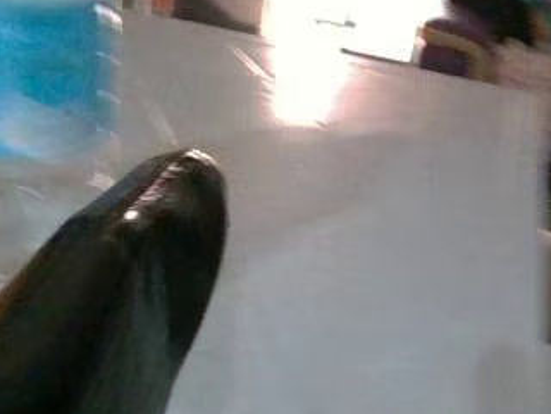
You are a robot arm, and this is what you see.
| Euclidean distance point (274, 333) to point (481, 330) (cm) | 10 |
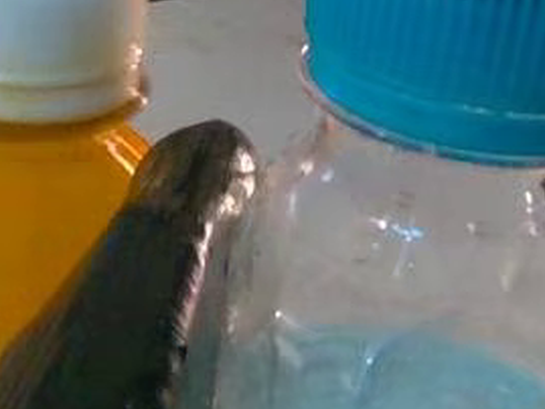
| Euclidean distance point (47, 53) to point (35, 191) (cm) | 2 |
